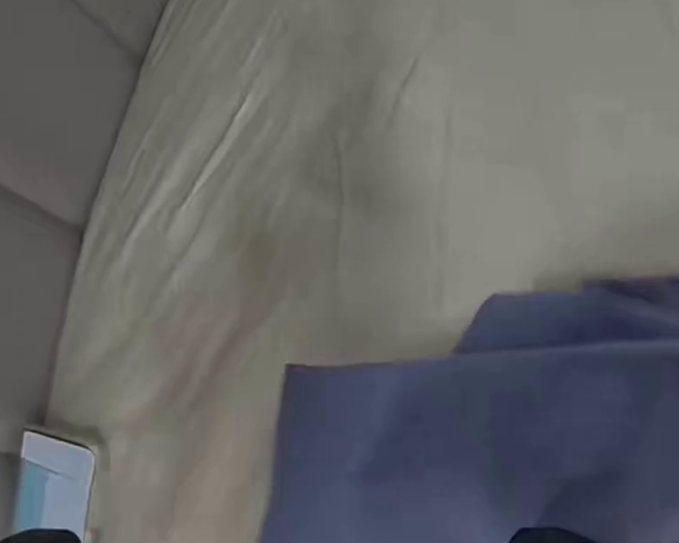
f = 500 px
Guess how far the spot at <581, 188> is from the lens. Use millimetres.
Around 189 millimetres
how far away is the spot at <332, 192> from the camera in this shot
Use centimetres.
Around 24.3 centimetres
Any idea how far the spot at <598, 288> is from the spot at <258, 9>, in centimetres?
Around 31.2 centimetres
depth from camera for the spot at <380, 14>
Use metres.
Around 0.280 metres
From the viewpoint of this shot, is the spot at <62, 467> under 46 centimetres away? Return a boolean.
True
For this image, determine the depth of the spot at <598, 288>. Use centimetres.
Around 16.5 centimetres
